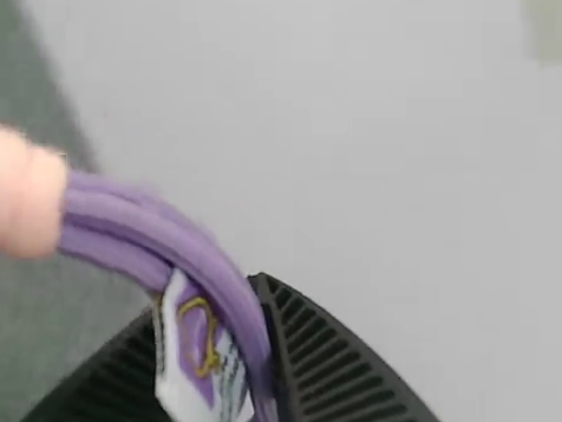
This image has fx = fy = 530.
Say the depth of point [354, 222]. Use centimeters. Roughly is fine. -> It's about 35 cm away.
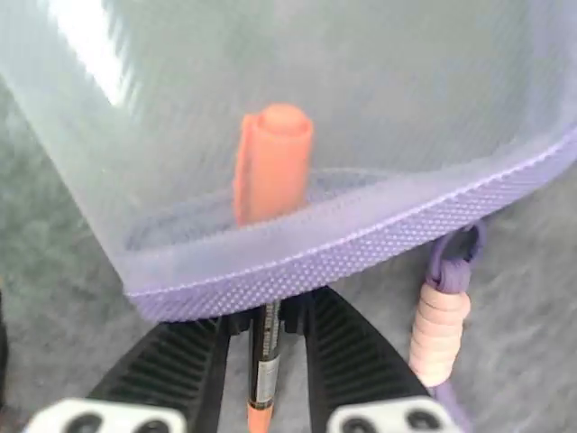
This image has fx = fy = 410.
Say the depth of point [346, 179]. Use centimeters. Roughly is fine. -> It's about 12 cm away.
